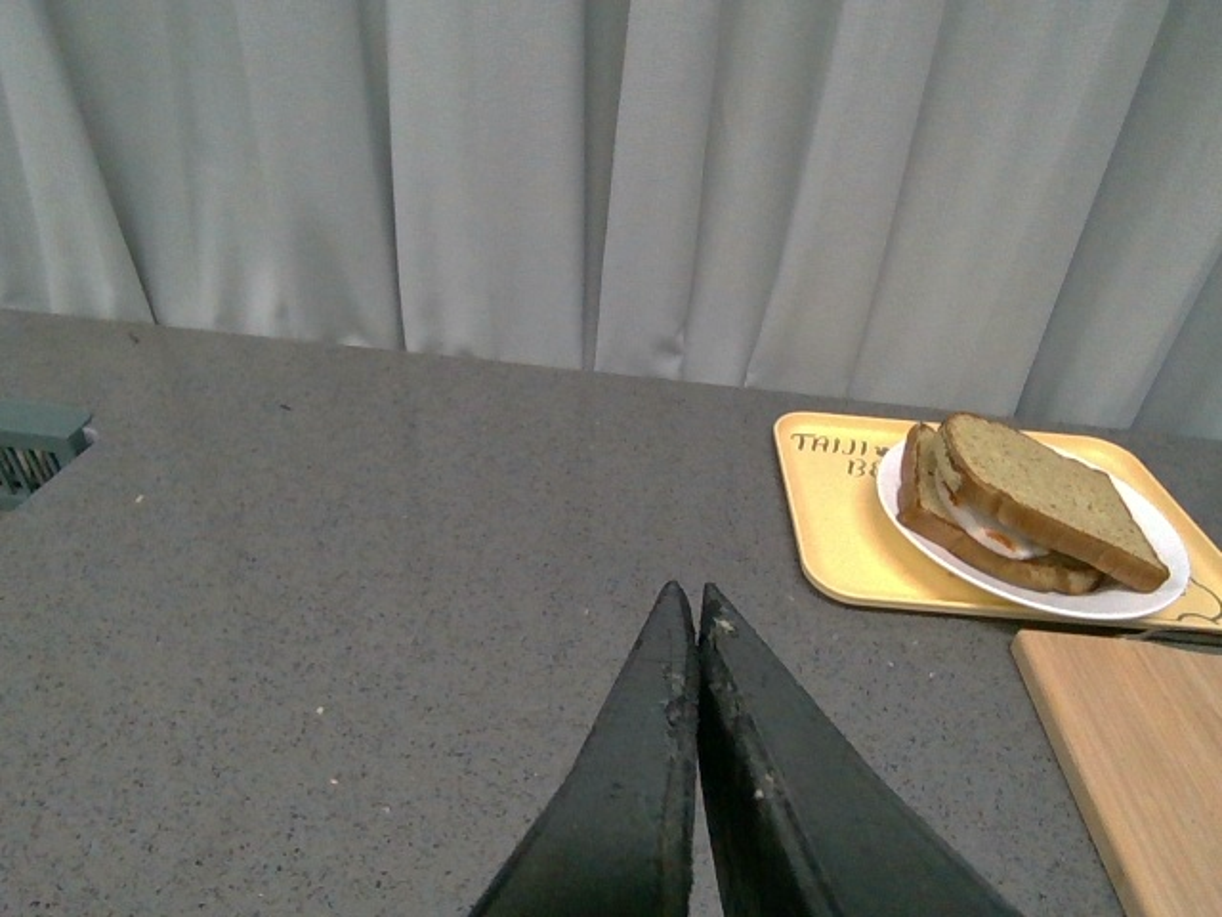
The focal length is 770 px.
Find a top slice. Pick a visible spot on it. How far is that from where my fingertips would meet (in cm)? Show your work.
Where the fingertips would meet: at (687, 608), depth ≈ 10.2 cm
Top slice: at (1037, 491), depth ≈ 47.6 cm
Ahead = object depth - fingertip depth = 47.6 - 10.2 = 37.4 cm
Right of the fingertips ≈ 25.9 cm
Down from the fingertips ≈ -0.4 cm
Distance = sqrt(ahead^2 + right^2 + down^2) = sqrt(37.4^2 + 25.9^2 + (-0.4)^2) = 45.5 cm
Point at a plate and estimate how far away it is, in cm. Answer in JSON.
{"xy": [1114, 602], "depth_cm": 46.9}
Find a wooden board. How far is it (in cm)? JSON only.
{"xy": [1131, 707], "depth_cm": 41.7}
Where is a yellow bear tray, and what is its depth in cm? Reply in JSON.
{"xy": [854, 554], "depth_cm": 52.9}
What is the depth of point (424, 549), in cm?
50.4
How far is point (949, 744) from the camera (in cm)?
40.5
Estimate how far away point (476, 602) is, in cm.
46.7
